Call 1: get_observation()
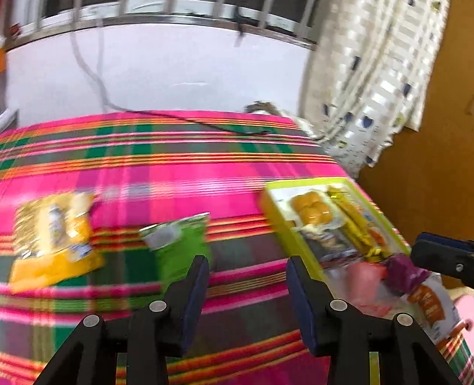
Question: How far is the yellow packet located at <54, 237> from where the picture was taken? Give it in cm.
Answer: 14.8 cm.

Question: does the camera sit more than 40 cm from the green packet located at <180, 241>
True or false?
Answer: False.

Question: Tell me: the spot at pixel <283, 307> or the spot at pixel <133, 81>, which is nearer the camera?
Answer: The spot at pixel <283, 307>.

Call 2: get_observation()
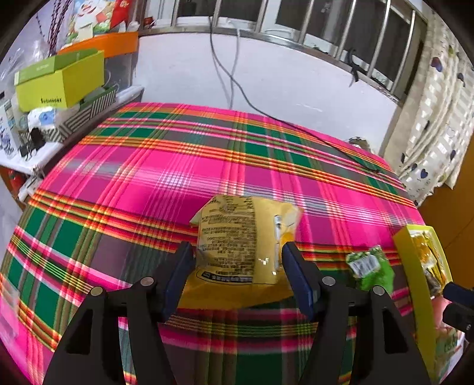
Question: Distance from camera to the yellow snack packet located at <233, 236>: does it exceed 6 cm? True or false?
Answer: True.

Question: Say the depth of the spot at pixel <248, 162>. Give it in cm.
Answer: 25.2 cm.

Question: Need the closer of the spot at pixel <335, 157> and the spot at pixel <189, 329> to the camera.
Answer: The spot at pixel <189, 329>.

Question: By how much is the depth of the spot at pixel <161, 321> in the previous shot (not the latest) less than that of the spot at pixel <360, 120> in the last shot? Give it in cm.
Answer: 46.6 cm.

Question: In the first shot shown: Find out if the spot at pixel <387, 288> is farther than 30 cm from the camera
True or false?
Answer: False.

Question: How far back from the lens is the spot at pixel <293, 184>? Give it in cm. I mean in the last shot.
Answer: 23.7 cm.

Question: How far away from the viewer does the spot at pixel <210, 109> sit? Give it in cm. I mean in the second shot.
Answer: 37.5 cm.

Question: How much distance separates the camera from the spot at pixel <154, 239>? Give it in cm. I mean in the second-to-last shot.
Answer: 19.4 cm.

